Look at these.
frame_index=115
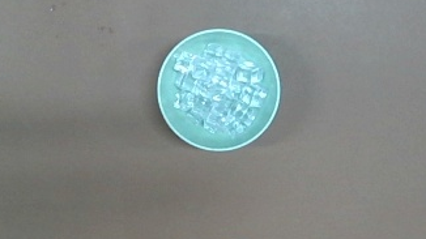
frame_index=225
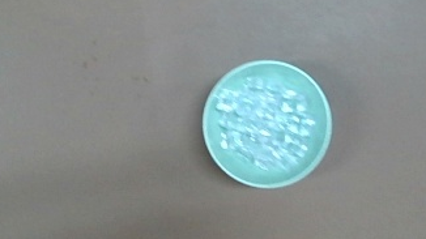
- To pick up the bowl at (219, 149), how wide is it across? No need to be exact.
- ~14 cm
